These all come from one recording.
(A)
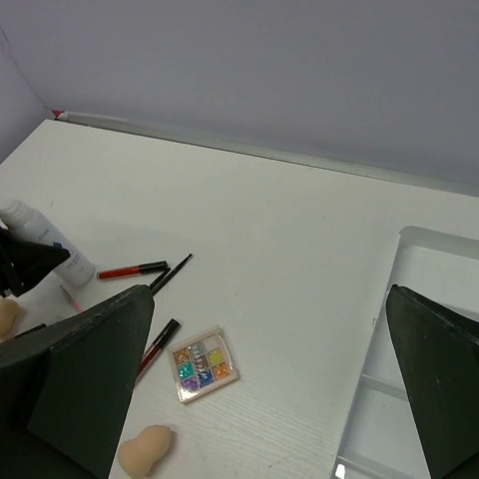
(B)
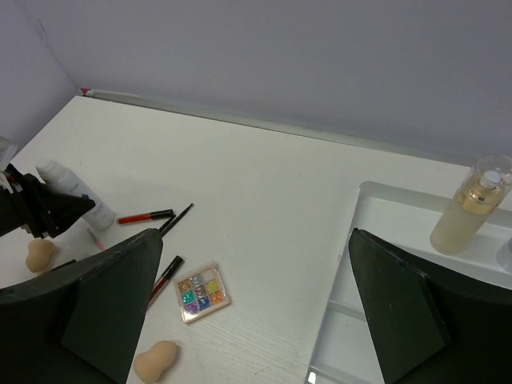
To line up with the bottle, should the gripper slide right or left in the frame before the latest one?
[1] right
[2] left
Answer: 2
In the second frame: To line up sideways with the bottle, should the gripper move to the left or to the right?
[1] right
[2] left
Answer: 2
